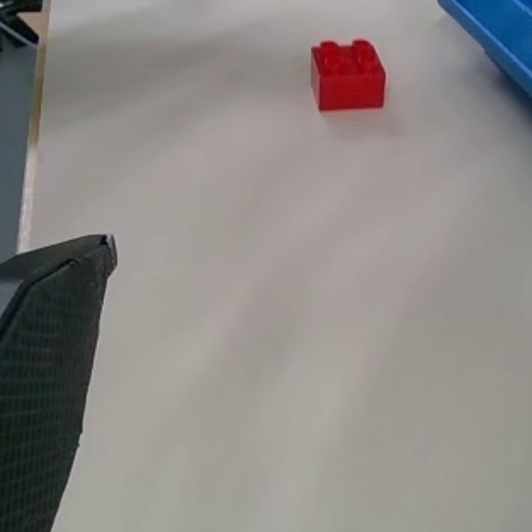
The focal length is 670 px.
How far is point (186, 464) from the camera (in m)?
0.179
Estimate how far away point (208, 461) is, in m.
0.180
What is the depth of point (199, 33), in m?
0.382
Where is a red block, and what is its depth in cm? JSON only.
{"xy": [349, 73], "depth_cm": 31.1}
